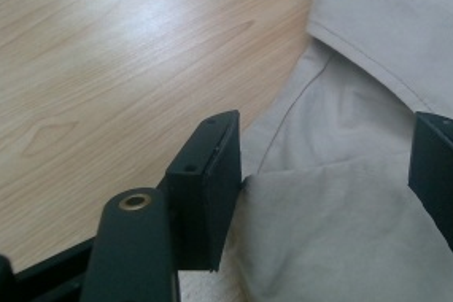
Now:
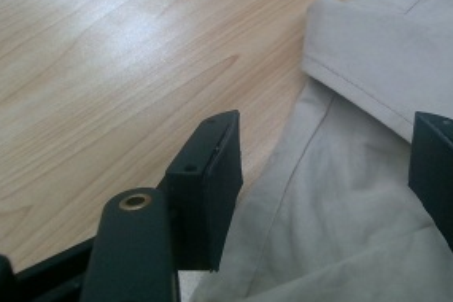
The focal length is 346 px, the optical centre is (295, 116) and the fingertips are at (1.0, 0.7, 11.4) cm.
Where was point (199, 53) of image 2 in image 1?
[219, 19]
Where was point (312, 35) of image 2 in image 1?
[317, 4]
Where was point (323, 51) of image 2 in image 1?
[325, 16]
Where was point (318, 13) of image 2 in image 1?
out of view
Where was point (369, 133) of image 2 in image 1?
[358, 83]
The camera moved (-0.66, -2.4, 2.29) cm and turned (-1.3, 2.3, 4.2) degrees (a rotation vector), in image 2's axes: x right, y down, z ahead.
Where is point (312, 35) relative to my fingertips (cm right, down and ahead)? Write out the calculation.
In image 1: (317, 4)
Lens distortion: small
Without the rotation = (317, 4) rotated by (1.3, -2.3, -4.2) degrees = (295, -5)
Parallax in y = -5 - 35 = -40 px
Pixels from centre = -5 - 116 = -121 px
Depth = (focal length × move down - pixels from centre × move ahead) / parallax = (346 × (-2.4) - (-121) × 2.29) / (-40) = (-830.4 - (-277.09)) / (-40) = -553.31 / (-40) = 13.8 cm
Right of the camera = (x - centre x) × depth / focal length = (312 - 295) × 13.8 / 346 = 0.7 cm
Down from the camera = (y - centre y) × depth / focal length = (35 - 116) × 13.8 / 346 = -3.2 cm
From the fingertips = (right, down, depth) - fingertips = (0.7, -3.2, 13.8) - (1.0, 0.7, 11.4) = (-0.3, -3.9, 2.4) cm
Is that point where the fingertips would close? no
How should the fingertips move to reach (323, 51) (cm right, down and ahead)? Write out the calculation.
In image 1: (325, 16)
Lens distortion: small
Without the rotation = (325, 16) rotated by (1.3, -2.3, -4.2) degrees = (303, 6)
Parallax in y = 6 - 51 = -45 px
Pixels from centre = 6 - 116 = -110 px
Depth = (focal length × move down - pixels from centre × move ahead) / parallax = (346 × (-2.4) - (-110) × 2.29) / (-45) = (-830.4 - (-251.9)) / (-45) = -578.5 / (-45) = 12.9 cm
Right of the camera = (x - centre x) × depth / focal length = (323 - 295) × 12.9 / 346 = 1.0 cm
Down from the camera = (y - centre y) × depth / focal length = (51 - 116) × 12.9 / 346 = -2.4 cm
From the fingertips = (right, down, depth) - fingertips = (1.0, -2.4, 12.9) - (1.0, 0.7, 11.4) = (0.0, -3.1, 1.5) cm
Is that point where the fingertips would close? no
